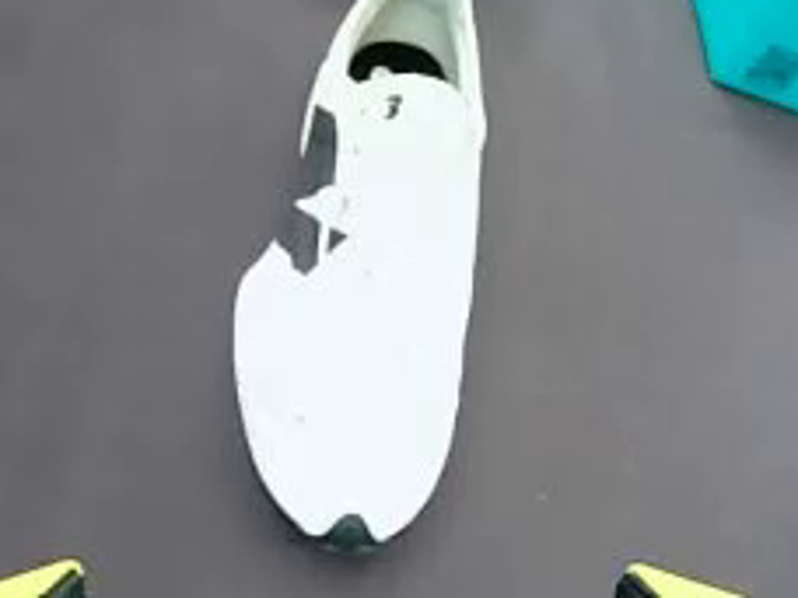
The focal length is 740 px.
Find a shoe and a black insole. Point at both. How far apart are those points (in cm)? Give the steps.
Shoe: at (355, 299), depth ≈ 31.7 cm
Black insole: at (386, 54), depth ≈ 37.7 cm
Offset in the image plane ≈ 13.3 cm
Depth offset = 37.7 − 31.7 = 6.0 cm
Straight-line distance = √(offset in the image plane² + depth offset²) = √(13.3² + 6.0²) = 14.6 cm
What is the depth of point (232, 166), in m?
0.409
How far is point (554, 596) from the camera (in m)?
0.348
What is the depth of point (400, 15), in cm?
36.7
